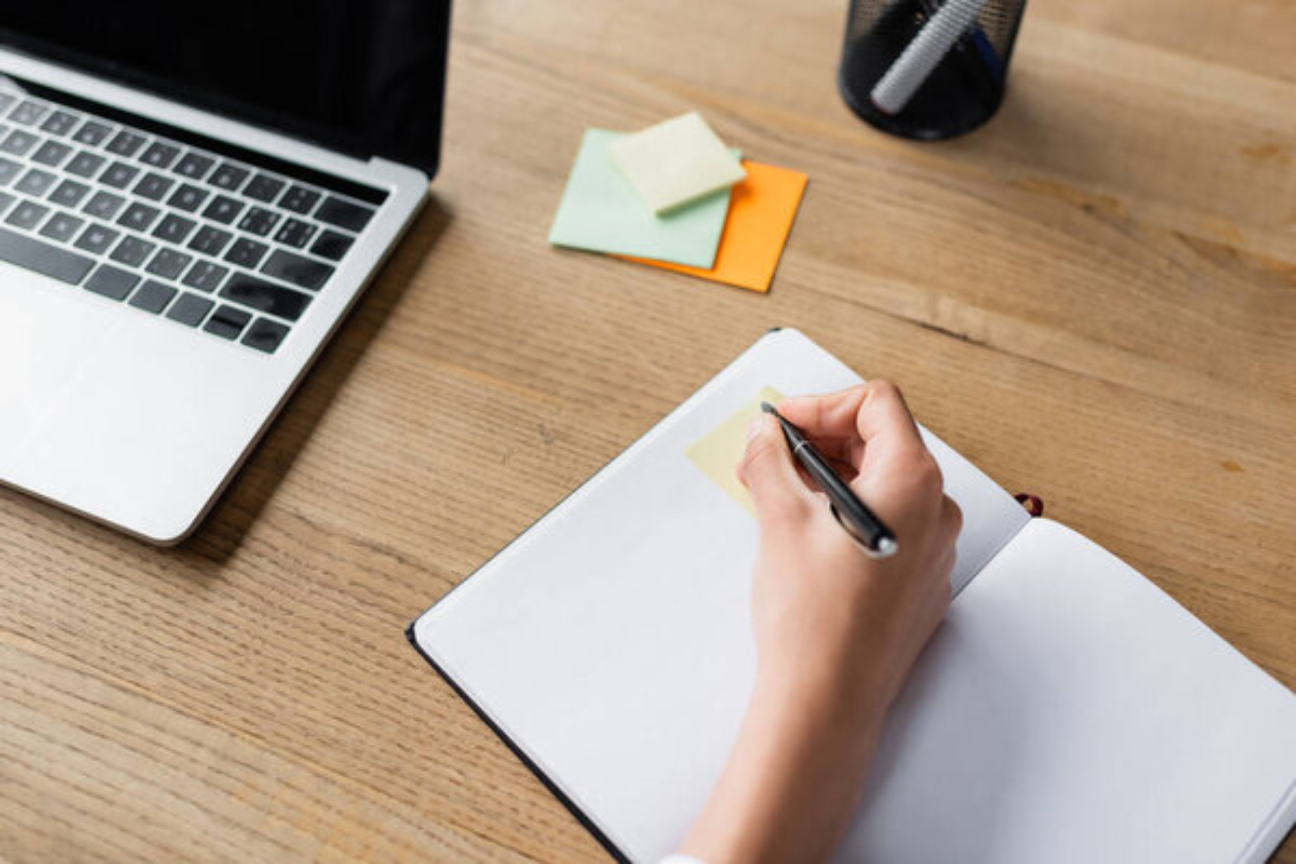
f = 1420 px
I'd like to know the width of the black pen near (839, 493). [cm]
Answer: Something like 1.0 centimeters.
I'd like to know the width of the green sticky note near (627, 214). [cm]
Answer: Something like 7.6 centimeters.
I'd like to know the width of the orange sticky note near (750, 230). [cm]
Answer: Something like 6.6 centimeters.
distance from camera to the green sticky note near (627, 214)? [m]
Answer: I'd say 0.678 meters.
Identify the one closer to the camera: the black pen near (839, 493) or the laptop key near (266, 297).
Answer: That's the black pen.
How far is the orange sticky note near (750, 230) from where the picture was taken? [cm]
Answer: 67.5 centimeters from the camera.
